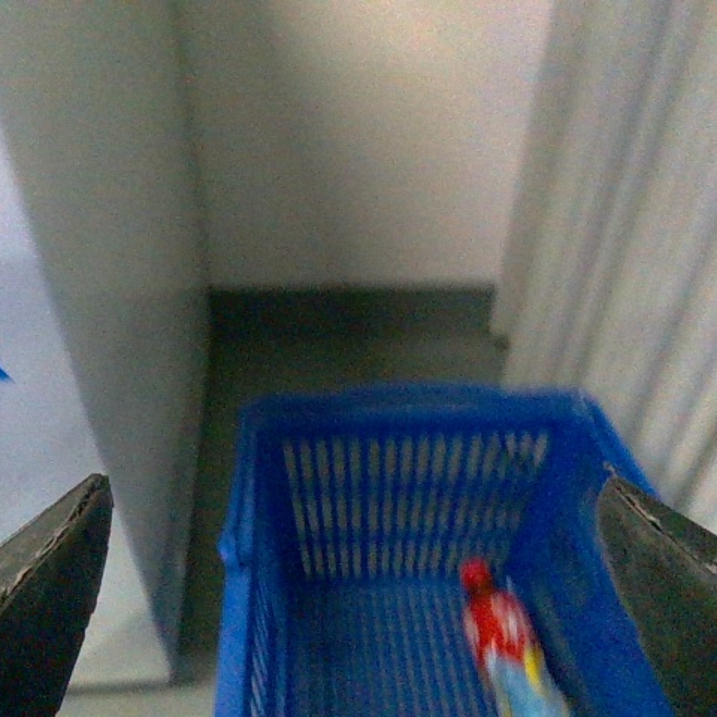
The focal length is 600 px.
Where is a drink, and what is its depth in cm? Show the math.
Location: (498, 628)
Endpoints: (476, 657), (533, 631)
Size in the image = sqrt((533 - 476)^2 + (657 - 631)^2) = 63 px
Physical size ≈ 5.9 cm
Depth = focal length * physical size / size in the image = 600 * 5.9 / 63 = 56.2 cm
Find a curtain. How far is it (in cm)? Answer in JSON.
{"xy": [659, 224], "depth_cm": 50.6}
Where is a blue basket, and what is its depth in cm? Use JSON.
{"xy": [247, 495], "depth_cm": 46.7}
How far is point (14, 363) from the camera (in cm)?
31.0
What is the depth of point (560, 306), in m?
0.690
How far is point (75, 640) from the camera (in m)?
0.088
